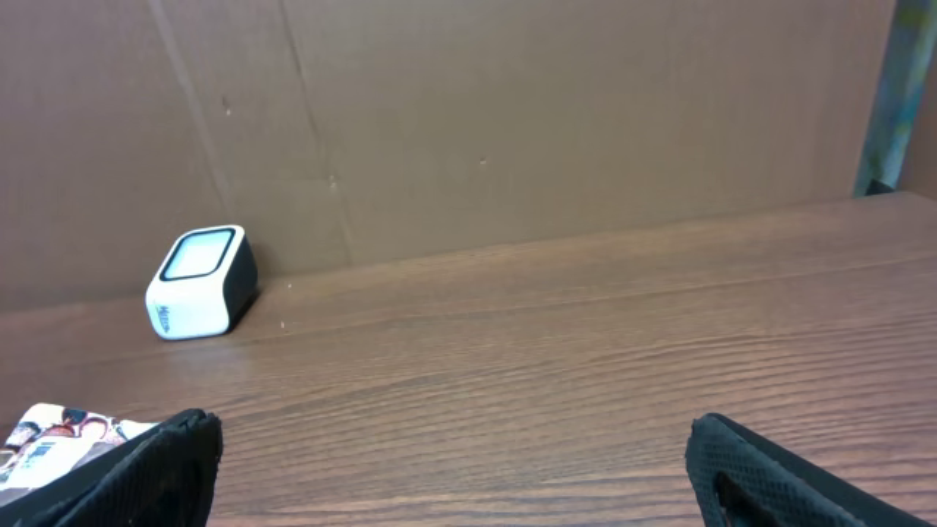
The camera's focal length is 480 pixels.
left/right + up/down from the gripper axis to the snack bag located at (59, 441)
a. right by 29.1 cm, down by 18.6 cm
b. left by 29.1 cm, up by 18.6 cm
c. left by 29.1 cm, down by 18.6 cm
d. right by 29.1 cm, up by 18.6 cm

c

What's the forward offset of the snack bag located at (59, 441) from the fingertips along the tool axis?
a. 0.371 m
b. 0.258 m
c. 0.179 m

c

